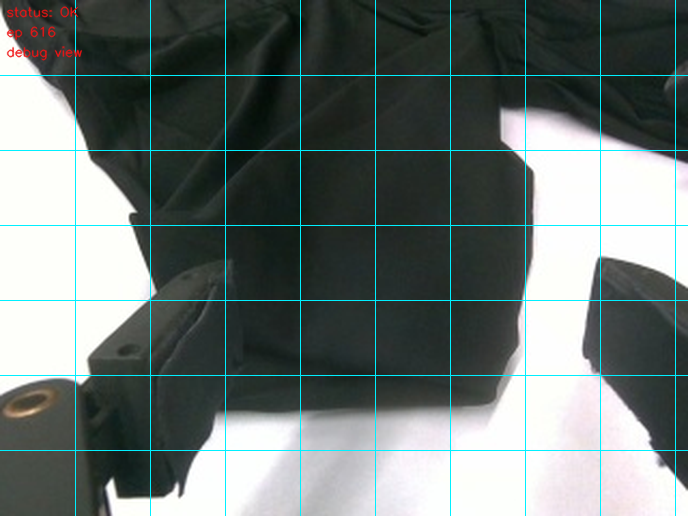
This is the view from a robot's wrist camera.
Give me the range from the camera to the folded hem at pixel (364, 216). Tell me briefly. Roughly 188 mm.
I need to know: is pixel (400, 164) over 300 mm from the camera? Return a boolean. false
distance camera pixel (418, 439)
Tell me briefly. 143 mm from the camera.
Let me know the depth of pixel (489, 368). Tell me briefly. Looks like 154 mm.
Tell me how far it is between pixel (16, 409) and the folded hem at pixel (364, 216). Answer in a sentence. I get 140 mm.
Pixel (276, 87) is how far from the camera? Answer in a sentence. It's about 239 mm away.
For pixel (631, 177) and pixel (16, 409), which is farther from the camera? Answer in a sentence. My answer is pixel (631, 177).
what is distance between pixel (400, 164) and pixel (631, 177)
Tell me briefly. Straight line: 111 mm.
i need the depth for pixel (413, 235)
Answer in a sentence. It's 185 mm away.
